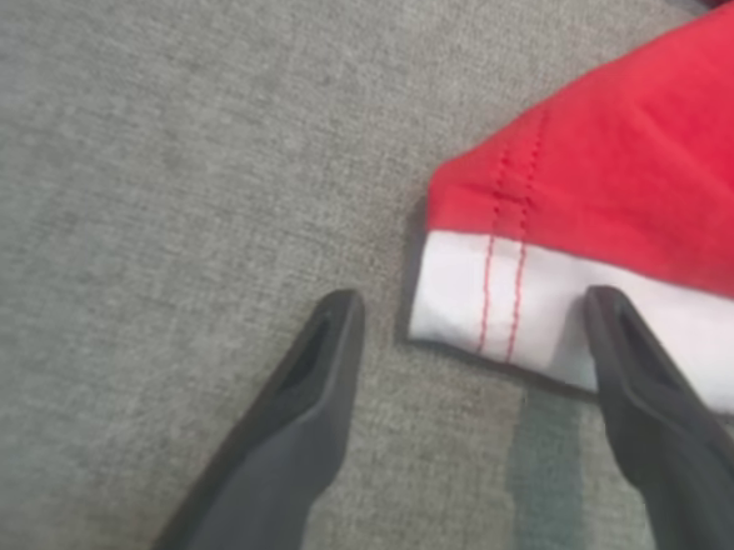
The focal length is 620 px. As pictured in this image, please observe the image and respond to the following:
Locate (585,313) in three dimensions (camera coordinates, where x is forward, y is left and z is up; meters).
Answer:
(0.097, -0.035, -0.006)

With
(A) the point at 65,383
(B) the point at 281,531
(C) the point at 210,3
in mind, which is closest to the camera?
(B) the point at 281,531

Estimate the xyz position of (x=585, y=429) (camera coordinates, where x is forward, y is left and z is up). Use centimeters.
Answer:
(10.5, -3.8, -2.7)

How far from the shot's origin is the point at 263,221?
10.6 centimetres

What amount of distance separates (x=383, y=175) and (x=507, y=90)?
0.04 m

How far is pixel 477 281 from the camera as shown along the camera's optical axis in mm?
100

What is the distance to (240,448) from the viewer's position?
75 mm

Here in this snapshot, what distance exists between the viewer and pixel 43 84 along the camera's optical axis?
0.349ft

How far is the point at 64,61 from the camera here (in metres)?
0.11

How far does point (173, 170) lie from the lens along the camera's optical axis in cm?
10.6

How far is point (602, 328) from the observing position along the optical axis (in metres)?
0.09

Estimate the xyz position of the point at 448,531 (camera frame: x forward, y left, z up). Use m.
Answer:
(0.096, -0.012, -0.039)

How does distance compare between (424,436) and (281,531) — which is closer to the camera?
(281,531)

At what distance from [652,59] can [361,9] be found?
0.06m

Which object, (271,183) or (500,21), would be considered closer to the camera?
(271,183)

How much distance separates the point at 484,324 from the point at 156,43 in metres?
0.08

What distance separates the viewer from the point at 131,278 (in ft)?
0.33

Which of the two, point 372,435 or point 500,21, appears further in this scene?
point 500,21

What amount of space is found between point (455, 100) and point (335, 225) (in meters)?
0.04

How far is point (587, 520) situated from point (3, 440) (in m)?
0.09

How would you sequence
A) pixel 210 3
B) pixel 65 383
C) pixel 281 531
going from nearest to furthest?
pixel 281 531 → pixel 65 383 → pixel 210 3

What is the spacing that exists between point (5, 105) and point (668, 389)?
4.22 inches

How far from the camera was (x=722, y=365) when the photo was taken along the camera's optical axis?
0.10m
